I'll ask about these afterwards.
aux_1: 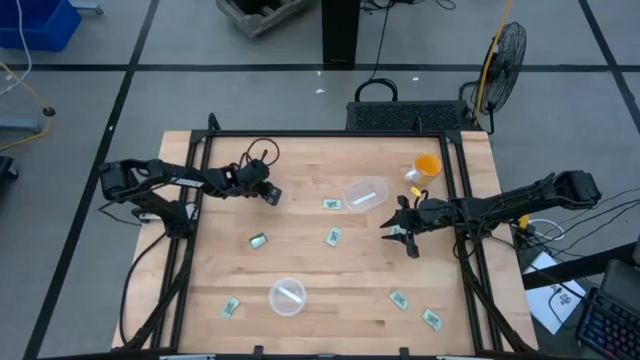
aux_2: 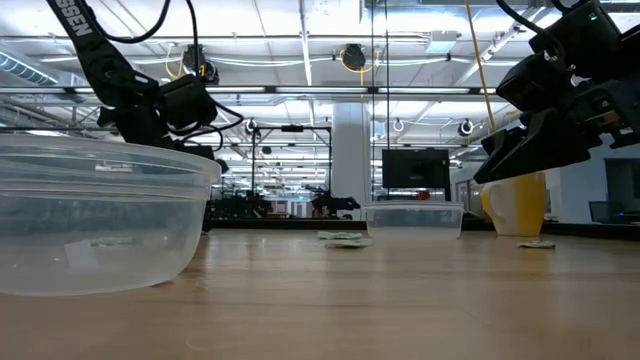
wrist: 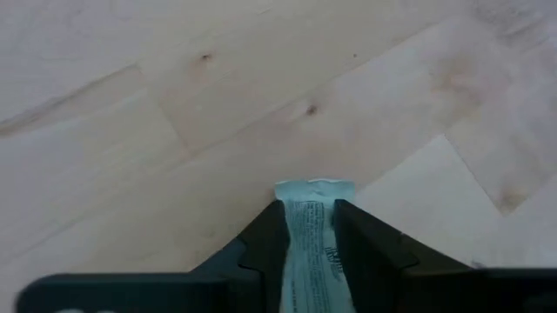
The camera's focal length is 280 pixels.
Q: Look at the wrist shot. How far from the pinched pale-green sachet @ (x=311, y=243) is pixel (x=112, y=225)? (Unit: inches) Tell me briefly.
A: The actual distance between pixel (x=112, y=225) and the pinched pale-green sachet @ (x=311, y=243) is close to 2.6 in.
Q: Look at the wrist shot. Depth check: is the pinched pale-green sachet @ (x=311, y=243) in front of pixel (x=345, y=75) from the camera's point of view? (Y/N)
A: Y
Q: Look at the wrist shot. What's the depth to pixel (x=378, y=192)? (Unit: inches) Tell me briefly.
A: The distance from the camera to pixel (x=378, y=192) is 4.4 in.
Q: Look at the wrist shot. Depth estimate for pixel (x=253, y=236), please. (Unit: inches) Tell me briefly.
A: The estimated depth of pixel (x=253, y=236) from the camera is 2.9 in.
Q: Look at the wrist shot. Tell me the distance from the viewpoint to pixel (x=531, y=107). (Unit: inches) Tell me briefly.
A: Looking through the camera, pixel (x=531, y=107) is about 5.3 in away.
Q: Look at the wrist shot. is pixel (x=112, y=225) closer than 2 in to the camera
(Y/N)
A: N
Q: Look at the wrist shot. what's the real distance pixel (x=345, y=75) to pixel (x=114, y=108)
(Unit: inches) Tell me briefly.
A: Between pixel (x=345, y=75) and pixel (x=114, y=108), the distance is 3.6 in.
